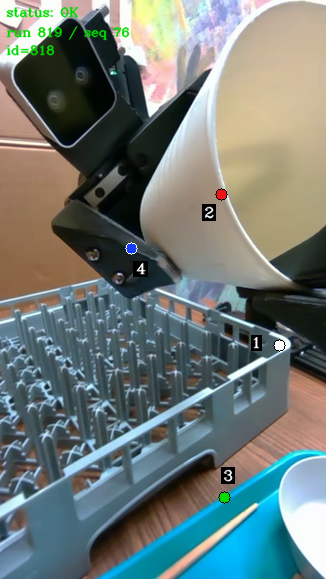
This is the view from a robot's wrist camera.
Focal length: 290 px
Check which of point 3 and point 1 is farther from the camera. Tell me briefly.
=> That would be point 1.
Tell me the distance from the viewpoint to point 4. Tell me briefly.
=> About 13.2 centimetres from the camera.
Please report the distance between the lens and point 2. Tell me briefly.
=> Its depth is about 7.1 centimetres.
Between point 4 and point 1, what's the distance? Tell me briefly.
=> approx 32.8 centimetres
